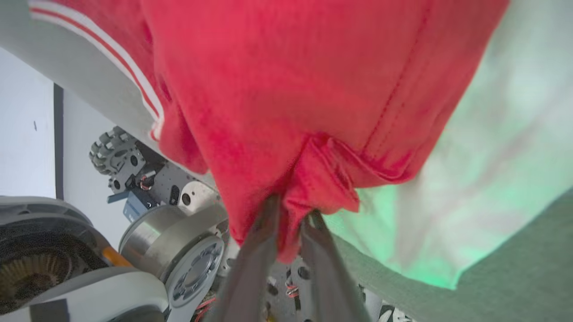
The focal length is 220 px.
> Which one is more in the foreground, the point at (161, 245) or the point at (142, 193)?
The point at (161, 245), it seems.
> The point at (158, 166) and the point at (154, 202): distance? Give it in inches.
Best guess: 3.5 inches.
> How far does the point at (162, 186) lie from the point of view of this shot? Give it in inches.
19.4 inches, roughly.
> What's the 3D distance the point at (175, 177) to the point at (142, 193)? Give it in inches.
Somewhere around 4.5 inches.
